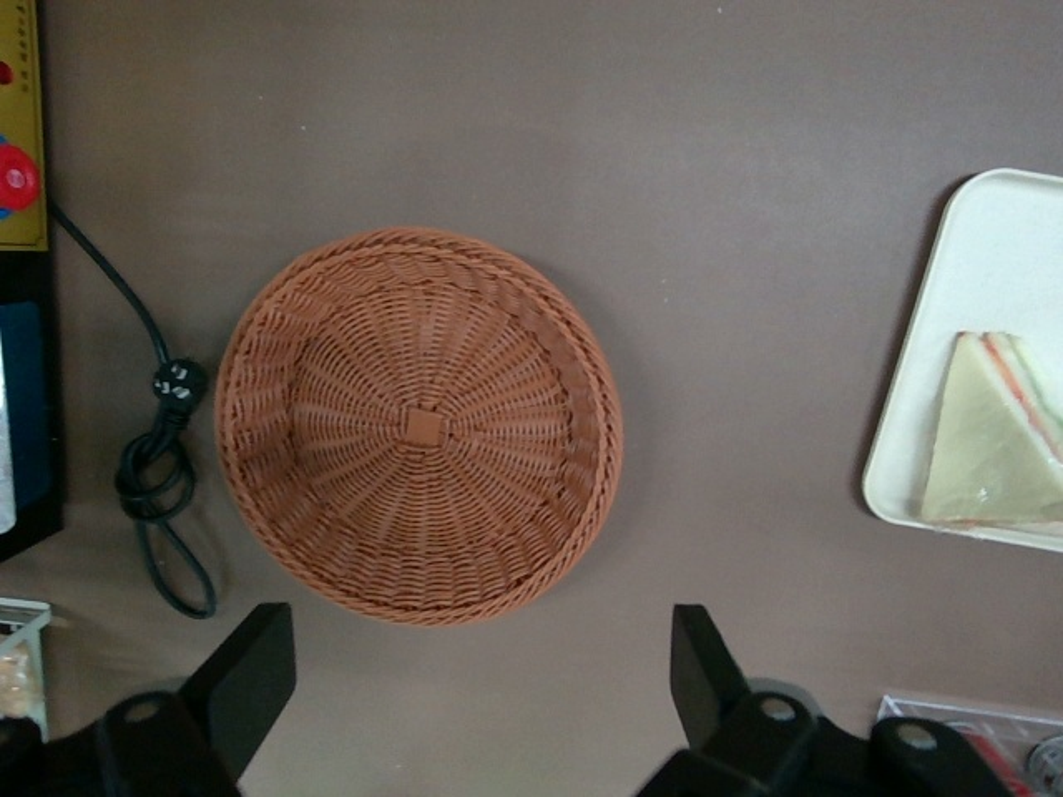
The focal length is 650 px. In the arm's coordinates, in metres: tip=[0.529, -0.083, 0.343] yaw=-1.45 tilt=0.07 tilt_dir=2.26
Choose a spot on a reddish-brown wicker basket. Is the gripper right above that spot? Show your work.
Reddish-brown wicker basket: pixel (419, 407)
Where the gripper would land: (543, 388)
Error right in the image: about -0.094 m
Error up in the image: about -0.015 m
Image right, in the arm's axes = (cos(yaw), sin(yaw)) = (cos(-1.45), sin(-1.45)) = (0.121, -0.993)
Image up, in the arm's axes = (-sin(yaw), cos(yaw)) = (0.993, 0.121)
Move = error right * image right + error up * image up = -0.094 * (0.121, -0.993) + (-0.015) * (0.993, 0.121) = (-0.026, 0.092) m
Goal = tip + move = (0.529, -0.083) + (-0.026, 0.092) = (0.503, 0.009) m
Length of the move = sqrt((-0.026)^2 + 0.092^2) = 0.096 m
Lined up (within 0.02 m)? 0.096 >= 0.02, so no
